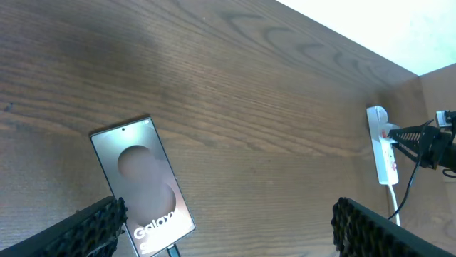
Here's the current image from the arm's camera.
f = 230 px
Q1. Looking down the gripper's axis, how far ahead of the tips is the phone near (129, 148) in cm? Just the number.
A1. 17.6

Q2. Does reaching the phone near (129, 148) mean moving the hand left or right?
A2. left

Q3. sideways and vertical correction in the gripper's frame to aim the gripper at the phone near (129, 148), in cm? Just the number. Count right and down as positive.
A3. (-12.5, 7.6)

